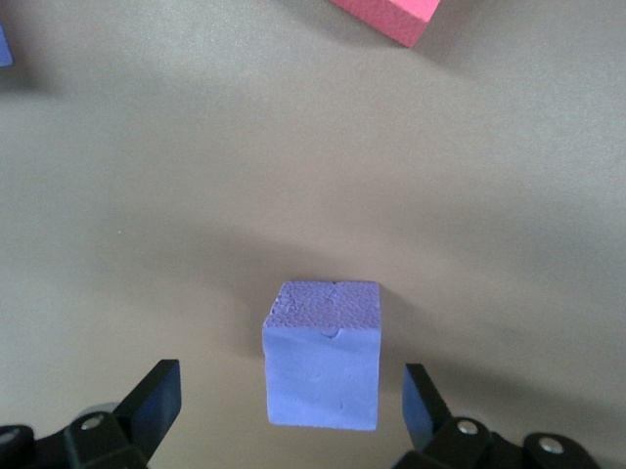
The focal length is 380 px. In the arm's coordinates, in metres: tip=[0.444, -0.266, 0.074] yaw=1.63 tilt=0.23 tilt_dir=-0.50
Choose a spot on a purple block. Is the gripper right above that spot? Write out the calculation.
Purple block: pixel (323, 354)
Going straight down, the gripper lands at: (300, 351)
Gap right in the image ≈ 0.011 m
Gap up in the image ≈ -0.001 m
Image right, in the arm's axes = (cos(yaw), sin(yaw)) = (cos(1.63), sin(1.63)) = (-0.059, 0.998)
Image up, in the arm's axes = (-sin(yaw), cos(yaw)) = (-0.998, -0.059)
Move = gap right * image right + gap up * image up = 0.011 * (-0.059, 0.998) + (-0.001) * (-0.998, -0.059) = (0.000, 0.011) m
Target = tip + move = (0.444, -0.266) + (0.000, 0.011) = (0.444, -0.255) m
Distance to move = sqrt(0.000^2 + 0.011^2) = 0.011 m
Lined up (within 0.02 m)? 0.011 < 0.02, so yes
